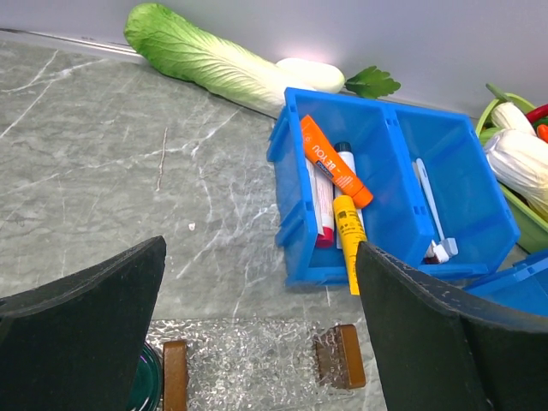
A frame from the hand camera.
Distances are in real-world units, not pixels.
How far would I have to move to get from the point at x=61, y=152 to the point at x=153, y=31 in a straight line? Round it. 21 cm
Quick one: depth of the point at x=39, y=274? Round it. 36 cm
The point at x=335, y=330 — depth? Round it. 35 cm
distance camera the point at x=314, y=162
Round it. 48 cm
Check: the point at x=90, y=128 nearer than 20 cm to camera? (yes/no) no
Looking at this photo, would you say the point at x=61, y=152 is nearer to the camera than the point at x=393, y=375? (yes/no) no
What's the distance to the point at x=153, y=31 from the camera position? Round it. 47 cm
